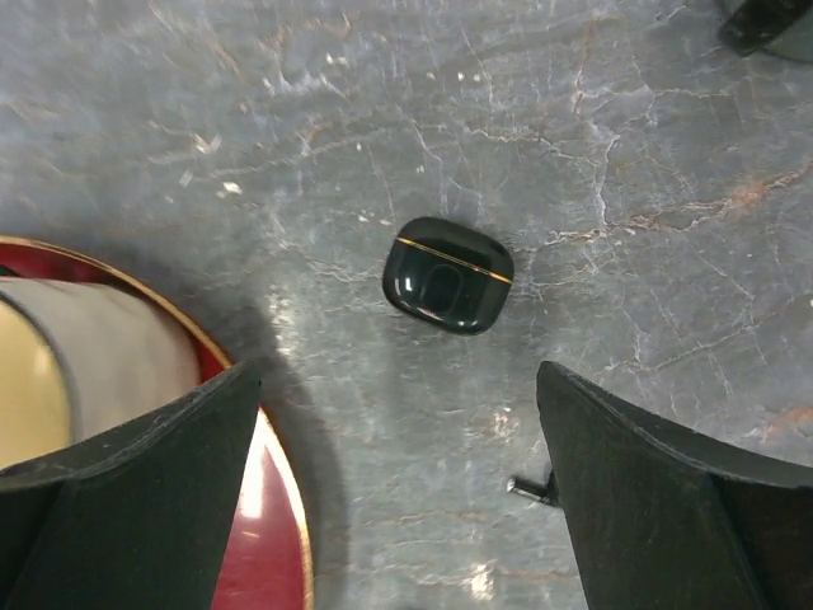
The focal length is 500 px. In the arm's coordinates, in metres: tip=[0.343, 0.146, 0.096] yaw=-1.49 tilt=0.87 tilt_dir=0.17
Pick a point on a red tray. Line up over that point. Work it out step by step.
Red tray: at (267, 572)
Spot straight below the gripper: (417, 351)
Offset right in the image ~ -0.071 m
Offset up in the image ~ -0.103 m
Image right, in the arm's axes = (cos(yaw), sin(yaw)) = (cos(-1.49), sin(-1.49)) = (0.081, -0.997)
Image up, in the arm's axes = (-sin(yaw), cos(yaw)) = (0.997, 0.081)
Move = offset right * image right + offset up * image up = -0.071 * (0.081, -0.997) + (-0.103) * (0.997, 0.081) = (-0.108, 0.062) m
Target = tip + move = (0.343, 0.146) + (-0.108, 0.062) = (0.235, 0.208) m
Length of the move = sqrt((-0.108)**2 + 0.062**2) = 0.125 m
Already lined up (within 0.02 m)? 0.125 >= 0.02, so no
